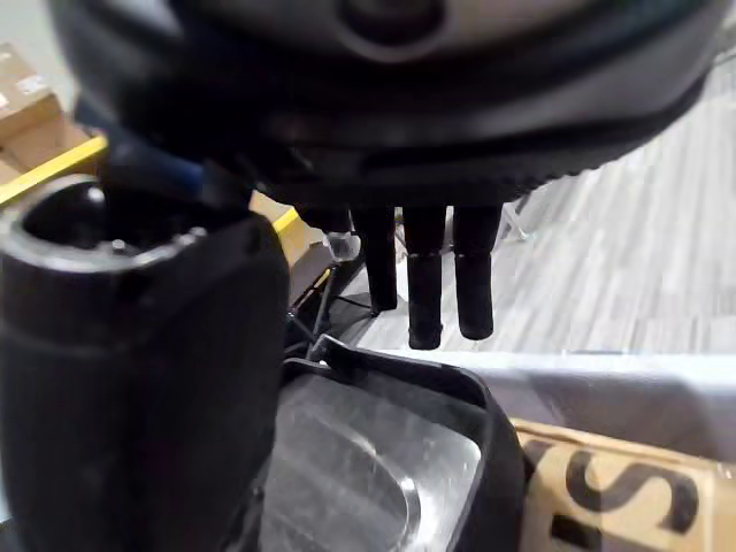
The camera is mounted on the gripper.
Who's farther from the camera here, the spot at pixel 346,523 or the spot at pixel 282,277?
A: the spot at pixel 282,277
B: the spot at pixel 346,523
B

From this vantage point, how far off is the spot at pixel 208,276?
A: 340 mm
B: 184 mm
C: 54 mm
D: 100 mm
C

what depth is the spot at pixel 146,469 at
A: 96 mm
B: 49 mm
B

How far from the camera would you say the spot at pixel 474,317 is?
A: 60 mm
B: 13 mm
C: 129 mm
D: 27 mm
C

What's the camera's distance to the spot at pixel 460,194?
A: 72 mm
B: 35 mm
C: 17 mm
A

